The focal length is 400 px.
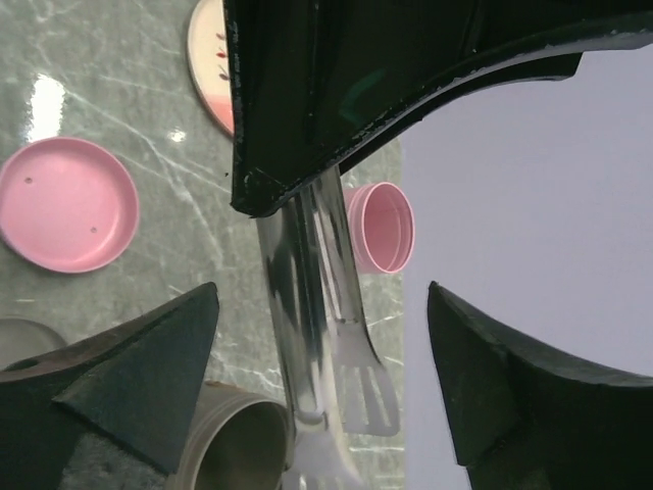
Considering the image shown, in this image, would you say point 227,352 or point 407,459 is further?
point 407,459

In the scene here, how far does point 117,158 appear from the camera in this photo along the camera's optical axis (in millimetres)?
388

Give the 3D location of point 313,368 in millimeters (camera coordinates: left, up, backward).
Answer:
(7, -46, -147)

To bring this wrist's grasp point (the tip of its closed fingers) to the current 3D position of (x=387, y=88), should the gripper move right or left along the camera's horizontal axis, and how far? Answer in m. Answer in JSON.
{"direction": "right", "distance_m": 0.019}

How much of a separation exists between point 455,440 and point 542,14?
4.20 inches

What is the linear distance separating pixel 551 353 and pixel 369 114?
0.240ft

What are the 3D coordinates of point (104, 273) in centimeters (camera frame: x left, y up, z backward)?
(21.4, -2.8, -37.2)

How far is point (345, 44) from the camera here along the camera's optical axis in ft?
0.348

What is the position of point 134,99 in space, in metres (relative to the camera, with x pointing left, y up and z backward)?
(0.203, 0.146, -0.405)

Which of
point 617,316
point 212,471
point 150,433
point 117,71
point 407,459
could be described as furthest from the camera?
point 407,459

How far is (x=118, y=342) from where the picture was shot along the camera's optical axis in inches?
3.49

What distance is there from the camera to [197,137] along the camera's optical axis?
455 mm

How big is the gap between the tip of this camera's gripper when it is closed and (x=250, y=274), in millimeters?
361

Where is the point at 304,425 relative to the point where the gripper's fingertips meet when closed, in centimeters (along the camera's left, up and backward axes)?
(0.6, -5.0, -0.2)

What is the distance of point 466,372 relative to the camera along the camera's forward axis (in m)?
0.099

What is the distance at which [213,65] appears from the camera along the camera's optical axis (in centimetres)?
46.8

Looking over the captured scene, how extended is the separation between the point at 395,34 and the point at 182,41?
1.419 ft

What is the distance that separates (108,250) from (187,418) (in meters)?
0.299

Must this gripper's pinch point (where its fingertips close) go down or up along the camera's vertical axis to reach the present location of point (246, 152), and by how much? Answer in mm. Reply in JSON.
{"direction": "up", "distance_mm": 47}

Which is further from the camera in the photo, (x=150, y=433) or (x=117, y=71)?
(x=117, y=71)

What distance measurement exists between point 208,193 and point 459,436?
41.2 cm

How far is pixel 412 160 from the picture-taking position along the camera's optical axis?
77.7 cm

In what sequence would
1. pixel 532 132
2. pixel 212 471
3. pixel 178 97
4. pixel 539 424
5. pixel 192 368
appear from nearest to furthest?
pixel 539 424 → pixel 192 368 → pixel 212 471 → pixel 178 97 → pixel 532 132

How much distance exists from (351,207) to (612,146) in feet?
1.365

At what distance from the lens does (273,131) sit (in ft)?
0.396

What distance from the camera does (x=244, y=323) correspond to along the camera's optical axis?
1.589ft
